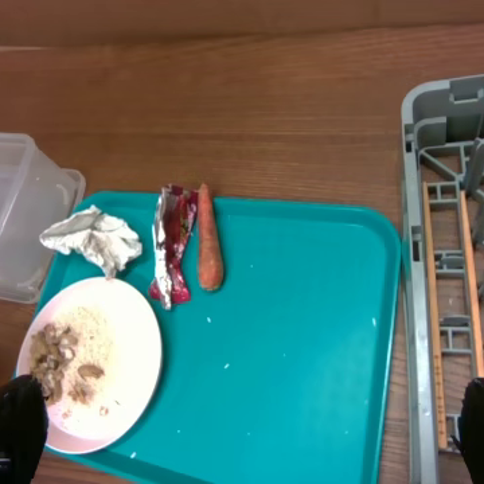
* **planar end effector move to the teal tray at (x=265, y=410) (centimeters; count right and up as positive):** 1, -25
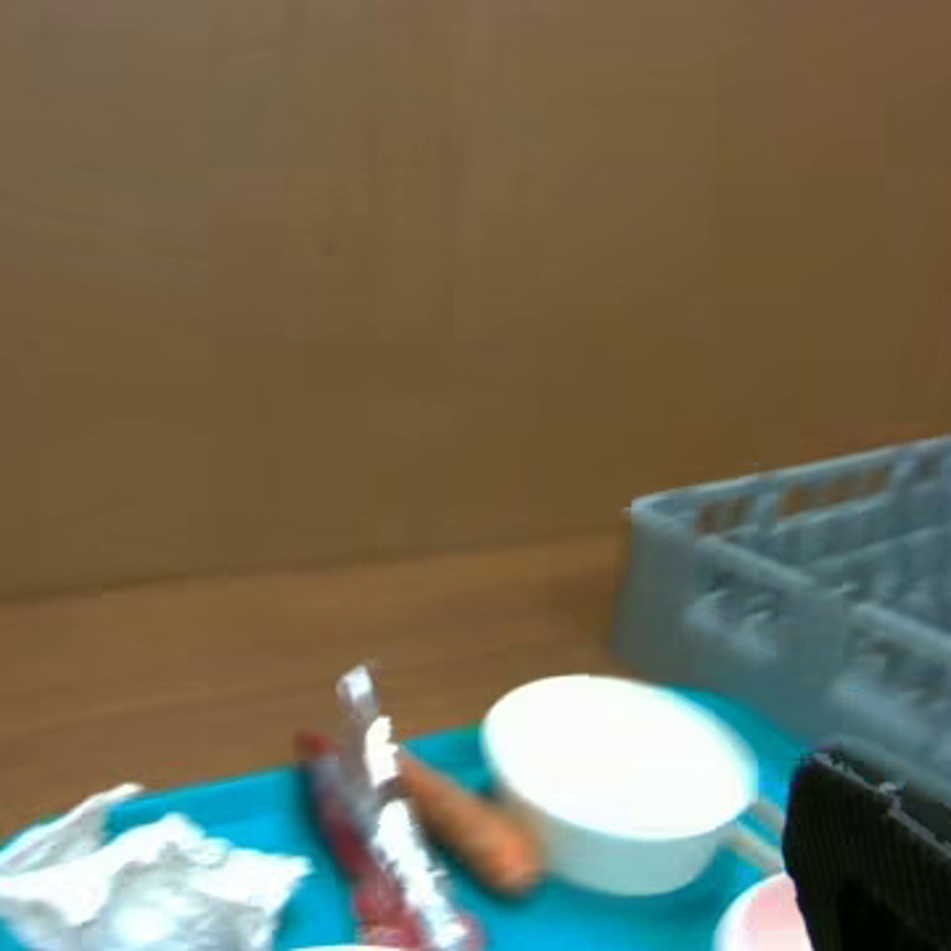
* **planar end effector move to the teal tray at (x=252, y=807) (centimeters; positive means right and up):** -6, -25
